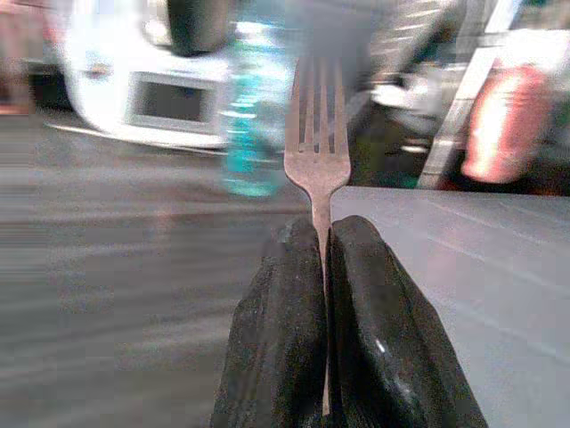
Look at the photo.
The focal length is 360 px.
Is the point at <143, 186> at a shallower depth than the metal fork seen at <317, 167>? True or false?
false

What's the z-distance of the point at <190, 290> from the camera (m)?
0.242 meters

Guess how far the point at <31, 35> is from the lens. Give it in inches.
22.3 inches

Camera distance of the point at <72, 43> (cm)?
47.8 centimeters

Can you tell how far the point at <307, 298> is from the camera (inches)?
2.6 inches

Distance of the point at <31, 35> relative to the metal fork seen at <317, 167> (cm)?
66.2 centimeters

